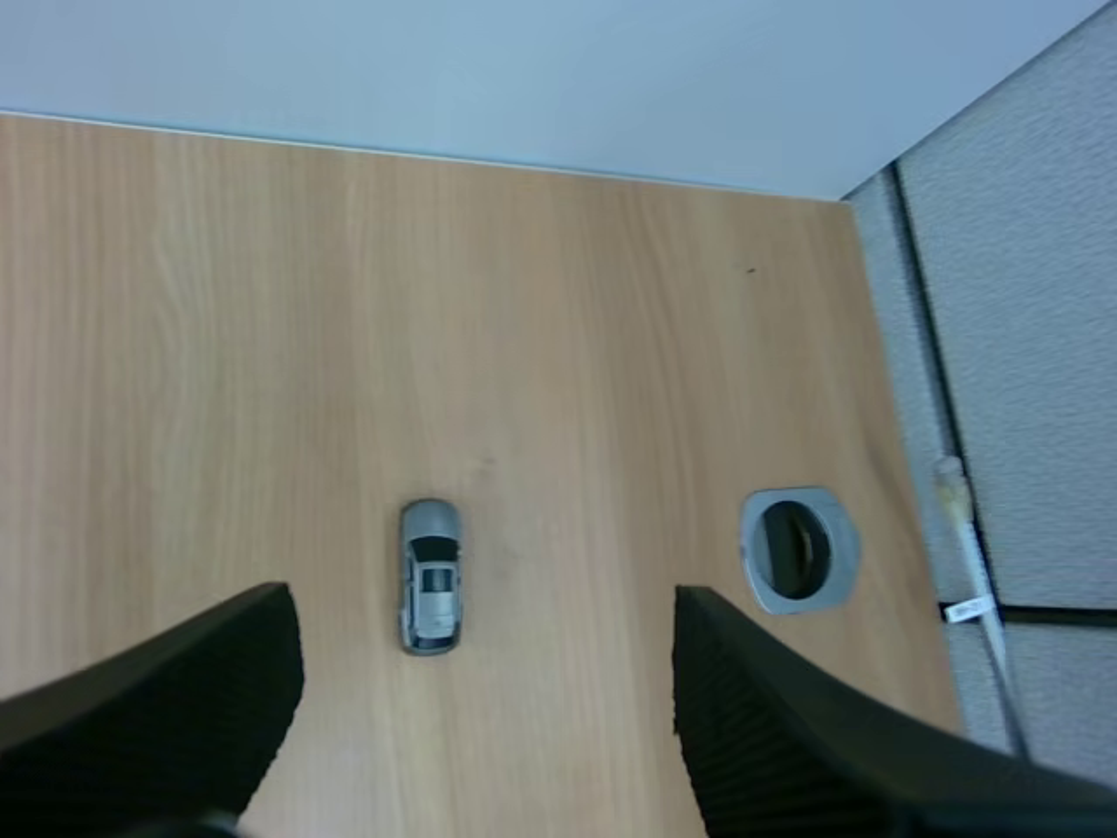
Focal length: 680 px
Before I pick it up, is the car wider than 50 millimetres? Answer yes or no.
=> No.
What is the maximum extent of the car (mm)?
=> Probably 66 millimetres.
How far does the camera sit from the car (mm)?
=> That's 300 millimetres.
